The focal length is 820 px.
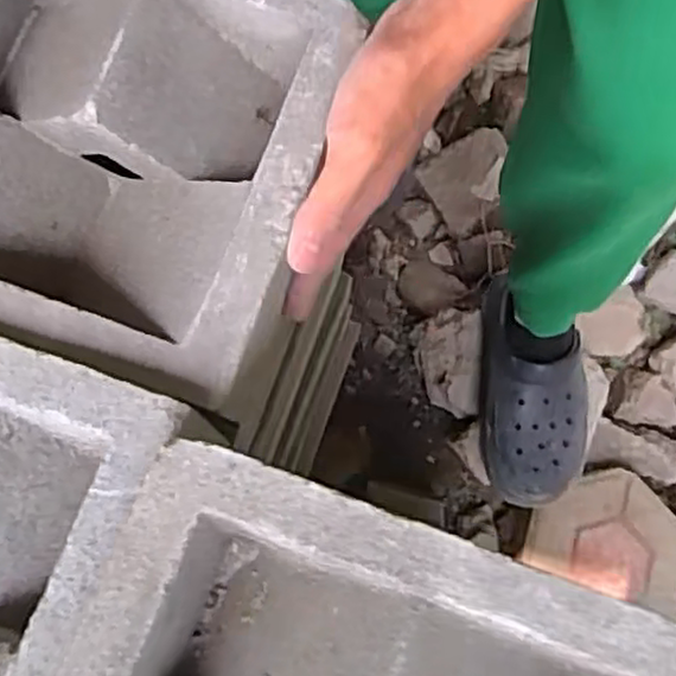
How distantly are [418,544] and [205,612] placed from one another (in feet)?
0.336

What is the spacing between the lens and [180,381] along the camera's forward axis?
337mm

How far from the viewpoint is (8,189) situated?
383 millimetres

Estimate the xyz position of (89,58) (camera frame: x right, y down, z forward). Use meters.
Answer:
(-0.111, -0.125, 0.363)

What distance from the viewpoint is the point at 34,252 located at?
390mm

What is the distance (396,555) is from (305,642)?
0.051m

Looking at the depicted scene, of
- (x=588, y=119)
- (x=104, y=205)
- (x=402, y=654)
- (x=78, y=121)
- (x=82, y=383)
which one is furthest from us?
(x=588, y=119)

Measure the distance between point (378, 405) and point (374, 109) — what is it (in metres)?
0.703

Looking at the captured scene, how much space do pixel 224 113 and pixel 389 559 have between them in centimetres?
23.0

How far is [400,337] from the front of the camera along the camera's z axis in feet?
3.397

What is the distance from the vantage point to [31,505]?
0.339m

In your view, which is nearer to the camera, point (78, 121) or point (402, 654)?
point (402, 654)

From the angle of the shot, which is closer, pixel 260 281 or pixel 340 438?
pixel 260 281

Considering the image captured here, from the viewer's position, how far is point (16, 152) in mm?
384

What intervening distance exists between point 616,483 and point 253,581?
0.734 m

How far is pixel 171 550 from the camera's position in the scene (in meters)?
0.277

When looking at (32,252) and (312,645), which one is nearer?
(312,645)

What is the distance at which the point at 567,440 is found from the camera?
2.884ft

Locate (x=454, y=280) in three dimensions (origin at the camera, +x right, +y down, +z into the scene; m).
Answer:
(0.153, -0.076, 1.062)

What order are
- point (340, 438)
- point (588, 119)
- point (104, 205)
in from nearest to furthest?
point (104, 205) → point (588, 119) → point (340, 438)

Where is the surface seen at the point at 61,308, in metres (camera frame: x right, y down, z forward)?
(-0.114, -0.012, 0.339)

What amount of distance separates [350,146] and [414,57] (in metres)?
0.045

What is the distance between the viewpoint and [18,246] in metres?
0.387
